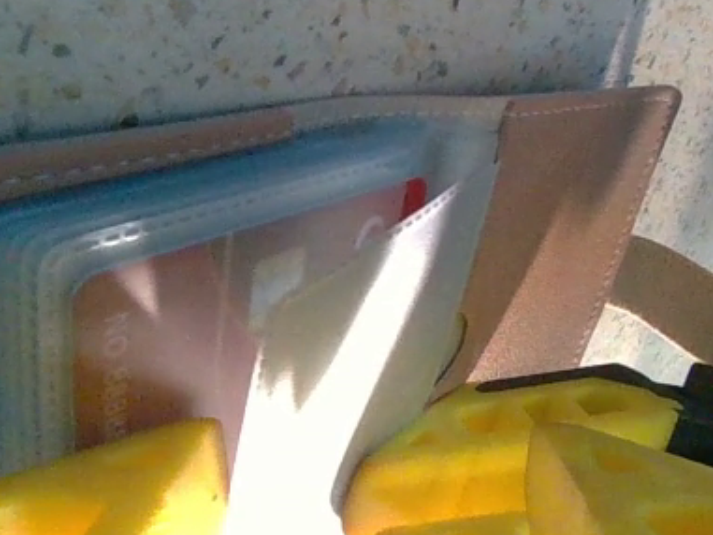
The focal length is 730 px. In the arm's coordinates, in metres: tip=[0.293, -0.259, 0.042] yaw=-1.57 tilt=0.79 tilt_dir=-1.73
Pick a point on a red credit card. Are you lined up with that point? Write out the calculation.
Red credit card: at (167, 324)
Spot straight below the gripper: (292, 388)
Error right in the picture: about -0.017 m
Error up in the picture: about 0.024 m
Picture right, in the arm's axes = (cos(yaw), sin(yaw)) = (cos(-1.57), sin(-1.57)) = (0.001, -1.000)
Picture up, in the arm's axes = (-sin(yaw), cos(yaw)) = (1.000, 0.001)
Move = error right * picture right + error up * picture up = -0.017 * (0.001, -1.000) + 0.024 * (1.000, 0.001) = (0.024, 0.017) m
Target = tip + move = (0.293, -0.259) + (0.024, 0.017) = (0.317, -0.242) m
Length of the move = sqrt(0.024^2 + 0.017^2) = 0.029 m
Lined up (within 0.02 m)? 0.029 >= 0.02, so no
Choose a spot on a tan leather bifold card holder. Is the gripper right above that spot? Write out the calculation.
Tan leather bifold card holder: at (545, 173)
Spot straight below the gripper: (292, 388)
Error right in the picture: about 0.065 m
Error up in the picture: about 0.005 m
Picture right, in the arm's axes = (cos(yaw), sin(yaw)) = (cos(-1.57), sin(-1.57)) = (0.001, -1.000)
Picture up, in the arm's axes = (-sin(yaw), cos(yaw)) = (1.000, 0.001)
Move = error right * picture right + error up * picture up = 0.065 * (0.001, -1.000) + 0.005 * (1.000, 0.001) = (0.005, -0.065) m
Target = tip + move = (0.293, -0.259) + (0.005, -0.065) = (0.298, -0.324) m
Length of the move = sqrt(0.005^2 + (-0.065)^2) = 0.065 m
Lined up (within 0.02 m)? 0.065 >= 0.02, so no
